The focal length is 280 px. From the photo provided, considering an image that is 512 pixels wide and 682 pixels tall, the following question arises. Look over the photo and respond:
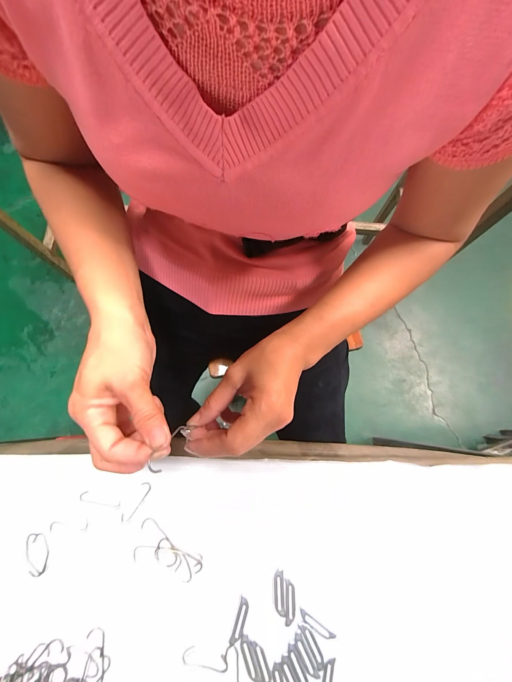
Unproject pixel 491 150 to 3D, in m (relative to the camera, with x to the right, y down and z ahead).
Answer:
(0.150, -0.121, 0.177)

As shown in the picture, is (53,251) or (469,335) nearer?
(53,251)

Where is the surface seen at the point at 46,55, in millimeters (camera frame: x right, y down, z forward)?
(-114, -156, 152)

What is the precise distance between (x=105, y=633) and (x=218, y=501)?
15.3 cm

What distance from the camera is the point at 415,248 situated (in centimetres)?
27.1

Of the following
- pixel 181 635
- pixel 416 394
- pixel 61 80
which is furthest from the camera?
pixel 416 394

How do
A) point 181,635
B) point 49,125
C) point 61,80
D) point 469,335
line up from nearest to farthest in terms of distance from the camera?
point 61,80 < point 49,125 < point 181,635 < point 469,335

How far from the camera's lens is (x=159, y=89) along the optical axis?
15.2 cm

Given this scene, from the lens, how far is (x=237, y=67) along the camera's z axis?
140 millimetres

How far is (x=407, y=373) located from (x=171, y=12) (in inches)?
48.14

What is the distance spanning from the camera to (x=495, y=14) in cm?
11.8

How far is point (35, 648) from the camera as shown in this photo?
0.263 meters

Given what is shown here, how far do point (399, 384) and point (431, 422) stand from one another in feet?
0.578

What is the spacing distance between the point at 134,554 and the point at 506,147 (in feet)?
1.491

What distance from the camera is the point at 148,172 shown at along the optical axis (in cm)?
18.7

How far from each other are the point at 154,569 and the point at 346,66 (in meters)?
0.417

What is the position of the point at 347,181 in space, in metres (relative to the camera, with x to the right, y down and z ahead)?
(0.058, -0.102, 0.178)

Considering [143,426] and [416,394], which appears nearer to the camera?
[143,426]

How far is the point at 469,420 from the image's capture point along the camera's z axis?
1.061 meters

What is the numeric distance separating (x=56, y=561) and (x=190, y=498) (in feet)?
0.466

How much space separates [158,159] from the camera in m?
0.180

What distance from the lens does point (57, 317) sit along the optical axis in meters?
1.153

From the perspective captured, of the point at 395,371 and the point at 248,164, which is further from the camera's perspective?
the point at 395,371
